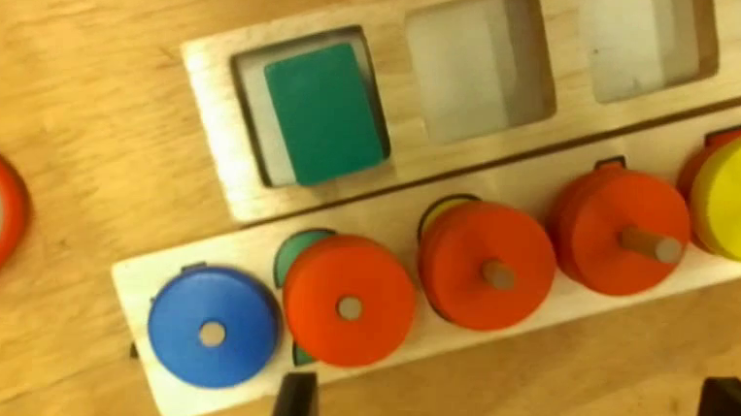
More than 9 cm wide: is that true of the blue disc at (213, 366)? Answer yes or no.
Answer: no
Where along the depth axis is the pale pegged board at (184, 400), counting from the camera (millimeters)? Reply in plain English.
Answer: From the lens, the pale pegged board at (184, 400) is about 225 mm away.
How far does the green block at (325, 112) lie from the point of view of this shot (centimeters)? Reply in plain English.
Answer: Relative to the camera, the green block at (325, 112) sits at a depth of 18.4 cm.
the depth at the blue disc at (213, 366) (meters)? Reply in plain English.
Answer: From where the picture was taken, the blue disc at (213, 366) is about 0.212 m away.
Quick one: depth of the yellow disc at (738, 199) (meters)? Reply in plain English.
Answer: From the viewpoint of this photo, the yellow disc at (738, 199) is 0.203 m away.
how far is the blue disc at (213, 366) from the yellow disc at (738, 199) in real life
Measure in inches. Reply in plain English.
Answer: In the real scene, the yellow disc at (738, 199) and the blue disc at (213, 366) are separated by 6.3 in, point to point.
